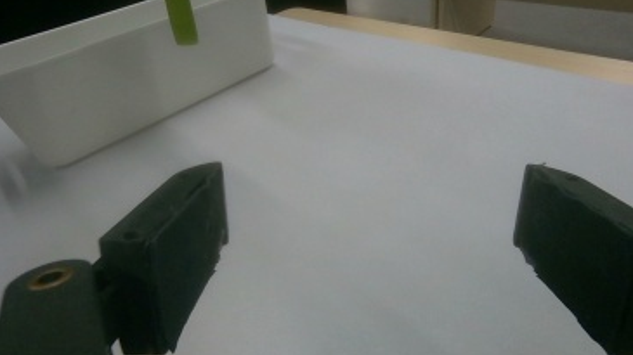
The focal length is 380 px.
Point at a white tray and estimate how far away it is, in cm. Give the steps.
Position in the image: (117, 71)
Edges: (0, 114), (268, 33)
Size in the image = √((268 - 0)² + (114 - 33)²) = 280 px
Actual size ≈ 25.6 cm
Depth = focal length × actual size / size in the image = 380 × 25.6 / 280 = 34.7 cm
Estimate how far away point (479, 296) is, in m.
0.198
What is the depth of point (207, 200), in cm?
8.4
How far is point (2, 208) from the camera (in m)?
0.310
